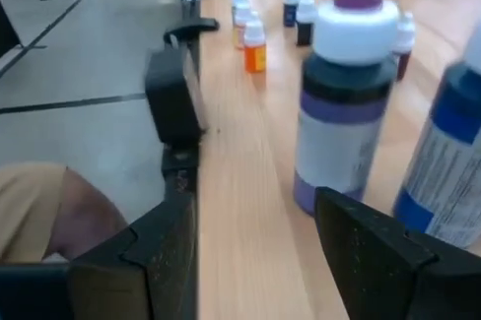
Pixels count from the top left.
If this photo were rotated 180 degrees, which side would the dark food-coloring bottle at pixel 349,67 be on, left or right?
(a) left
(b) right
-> a
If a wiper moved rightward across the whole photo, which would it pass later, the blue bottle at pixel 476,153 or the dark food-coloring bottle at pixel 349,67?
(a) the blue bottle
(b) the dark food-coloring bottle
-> a
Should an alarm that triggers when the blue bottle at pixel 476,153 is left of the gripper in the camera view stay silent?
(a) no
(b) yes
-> b
